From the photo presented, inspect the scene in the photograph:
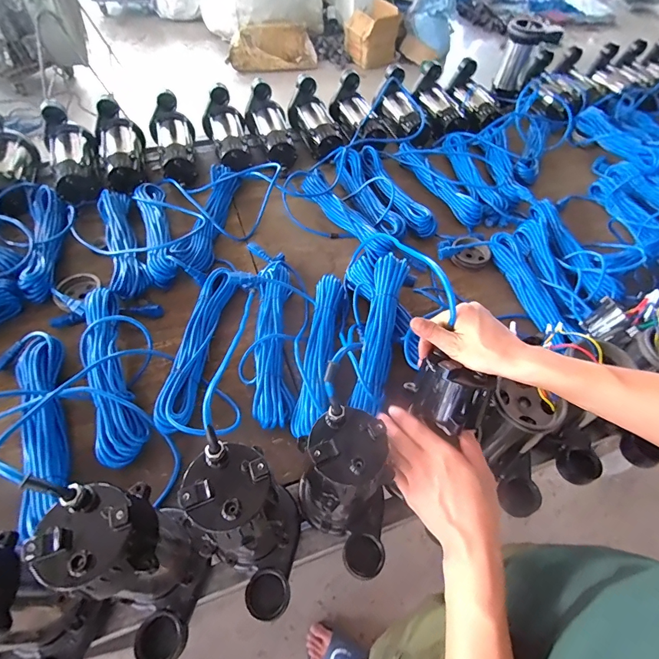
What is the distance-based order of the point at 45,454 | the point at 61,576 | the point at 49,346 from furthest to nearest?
the point at 49,346 → the point at 45,454 → the point at 61,576

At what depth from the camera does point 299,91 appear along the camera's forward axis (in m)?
1.14

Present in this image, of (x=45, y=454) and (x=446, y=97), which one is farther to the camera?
(x=446, y=97)

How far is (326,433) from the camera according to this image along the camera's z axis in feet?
1.32

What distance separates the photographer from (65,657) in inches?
17.56

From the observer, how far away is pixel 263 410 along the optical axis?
63.3cm

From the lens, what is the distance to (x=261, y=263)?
88.7 cm

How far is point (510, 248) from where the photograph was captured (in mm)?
878

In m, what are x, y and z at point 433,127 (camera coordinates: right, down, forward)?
(0.339, -0.658, 1.239)

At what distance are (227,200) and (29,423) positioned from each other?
637mm

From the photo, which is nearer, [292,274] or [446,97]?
[292,274]

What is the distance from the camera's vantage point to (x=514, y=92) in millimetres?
1355

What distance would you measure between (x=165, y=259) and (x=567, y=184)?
3.729ft

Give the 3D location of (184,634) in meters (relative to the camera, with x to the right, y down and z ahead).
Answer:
(-0.178, 0.373, 0.465)

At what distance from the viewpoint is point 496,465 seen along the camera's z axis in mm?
588

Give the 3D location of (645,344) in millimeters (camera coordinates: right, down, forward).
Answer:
(464, 22, 557)

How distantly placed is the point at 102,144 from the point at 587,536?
2.02 metres

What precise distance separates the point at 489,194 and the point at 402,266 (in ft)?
1.55

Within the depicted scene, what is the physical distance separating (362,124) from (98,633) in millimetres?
1259

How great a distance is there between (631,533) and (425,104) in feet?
5.41

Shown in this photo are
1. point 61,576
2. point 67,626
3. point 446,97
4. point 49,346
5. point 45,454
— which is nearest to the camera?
point 61,576

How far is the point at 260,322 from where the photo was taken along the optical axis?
2.432 feet

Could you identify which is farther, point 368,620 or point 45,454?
point 368,620
